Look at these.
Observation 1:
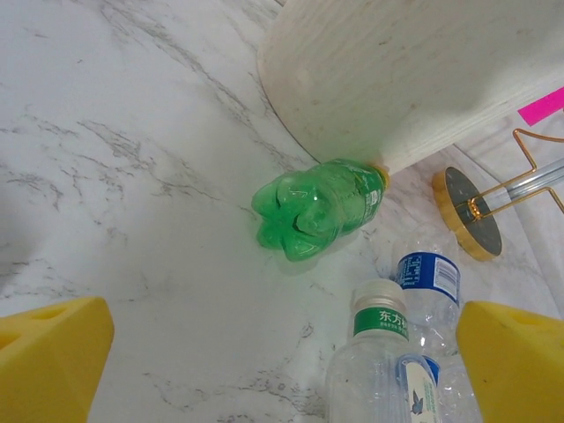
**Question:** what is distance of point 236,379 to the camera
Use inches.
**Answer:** 7.9 in

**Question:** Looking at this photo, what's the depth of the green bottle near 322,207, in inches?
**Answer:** 9.0 in

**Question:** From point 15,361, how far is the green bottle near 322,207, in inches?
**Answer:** 7.3 in

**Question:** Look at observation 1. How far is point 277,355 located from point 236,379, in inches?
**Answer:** 1.4 in

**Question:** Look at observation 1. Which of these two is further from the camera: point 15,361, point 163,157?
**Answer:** Point 163,157

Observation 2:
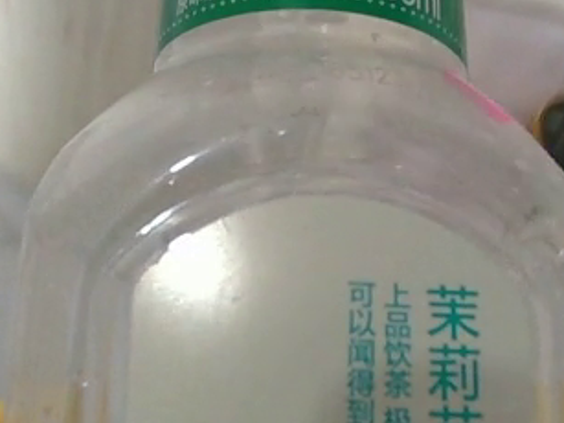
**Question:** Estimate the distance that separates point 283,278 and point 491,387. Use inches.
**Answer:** 0.8 in

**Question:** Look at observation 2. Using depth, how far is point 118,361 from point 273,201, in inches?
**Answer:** 0.8 in

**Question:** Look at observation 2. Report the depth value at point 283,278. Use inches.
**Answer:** 2.6 in

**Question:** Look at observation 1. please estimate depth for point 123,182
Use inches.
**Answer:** 8.3 in

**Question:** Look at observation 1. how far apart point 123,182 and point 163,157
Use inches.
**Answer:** 1.4 in

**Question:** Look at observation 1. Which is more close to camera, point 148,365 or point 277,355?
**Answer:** Point 148,365

